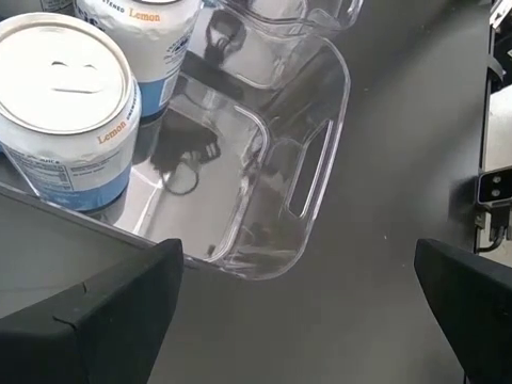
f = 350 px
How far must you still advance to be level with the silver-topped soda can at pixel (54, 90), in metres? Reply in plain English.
For the fingertips to be even with the silver-topped soda can at pixel (54, 90), the arm must advance 0.049 metres.
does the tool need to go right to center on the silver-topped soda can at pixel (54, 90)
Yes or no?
no
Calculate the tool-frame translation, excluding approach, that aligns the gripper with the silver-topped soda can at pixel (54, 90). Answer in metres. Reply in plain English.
Aligning the claw with the silver-topped soda can at pixel (54, 90) in gripper coordinates takes 0.099 metres left and 0.048 metres up.
